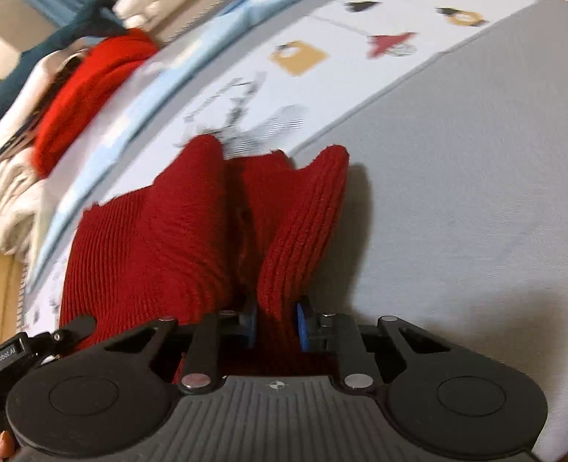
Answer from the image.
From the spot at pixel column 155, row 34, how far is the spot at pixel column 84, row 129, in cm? 62.7 cm
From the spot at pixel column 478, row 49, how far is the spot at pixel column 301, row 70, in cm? 26.4 cm
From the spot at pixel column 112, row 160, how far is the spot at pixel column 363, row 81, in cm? 65.2 cm
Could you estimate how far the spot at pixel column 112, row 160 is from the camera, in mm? 627 mm
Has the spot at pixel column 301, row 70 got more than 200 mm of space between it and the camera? yes
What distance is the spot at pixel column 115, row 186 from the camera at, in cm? 55.9 cm
